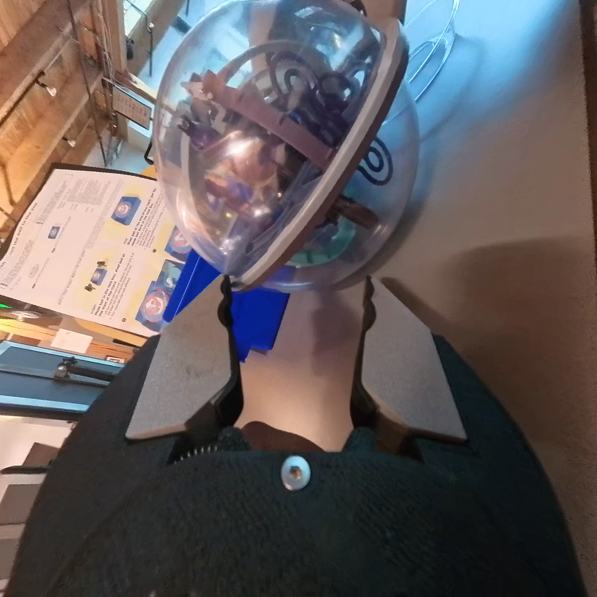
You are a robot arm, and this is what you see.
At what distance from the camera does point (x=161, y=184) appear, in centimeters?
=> It's roughly 14 centimeters from the lens.
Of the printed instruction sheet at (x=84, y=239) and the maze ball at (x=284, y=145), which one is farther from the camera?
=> The printed instruction sheet is farther.
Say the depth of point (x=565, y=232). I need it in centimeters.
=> I'd say 10 centimeters.
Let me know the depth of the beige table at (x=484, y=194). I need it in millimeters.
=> The depth is 134 millimeters.
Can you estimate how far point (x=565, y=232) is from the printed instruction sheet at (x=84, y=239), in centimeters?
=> I get 63 centimeters.
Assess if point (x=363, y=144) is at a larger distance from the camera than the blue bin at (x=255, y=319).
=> no
